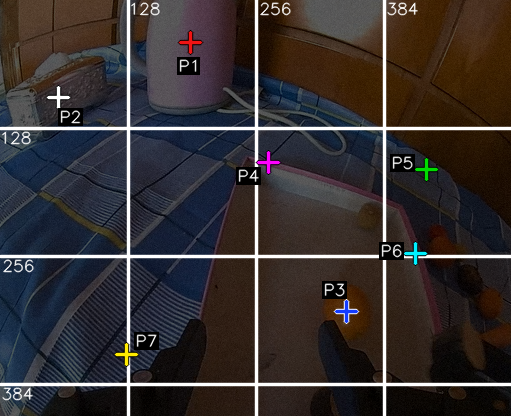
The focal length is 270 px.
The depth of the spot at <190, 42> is 326 millimeters.
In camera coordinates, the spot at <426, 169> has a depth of 424 millimeters.
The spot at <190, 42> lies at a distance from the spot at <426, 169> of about 453 millimeters.
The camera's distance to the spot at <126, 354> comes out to 141 millimeters.
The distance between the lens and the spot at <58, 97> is 313 millimeters.
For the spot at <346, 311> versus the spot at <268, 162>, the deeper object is the spot at <268, 162>.
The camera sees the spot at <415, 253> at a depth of 229 millimeters.
